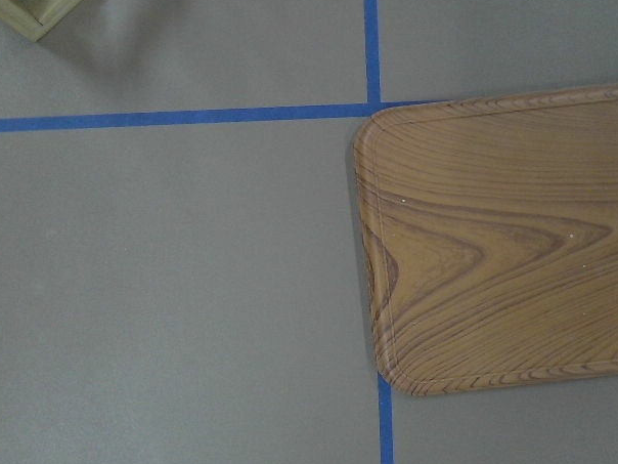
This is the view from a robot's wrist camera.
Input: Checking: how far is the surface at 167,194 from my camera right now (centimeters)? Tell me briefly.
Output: The camera depth at the surface at 167,194 is 36.6 cm.
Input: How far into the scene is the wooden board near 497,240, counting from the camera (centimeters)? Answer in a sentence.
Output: Looking through the camera, the wooden board near 497,240 is about 35.1 cm away.
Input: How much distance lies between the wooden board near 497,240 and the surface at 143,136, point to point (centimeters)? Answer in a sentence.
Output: The actual distance between the wooden board near 497,240 and the surface at 143,136 is close to 27.8 cm.
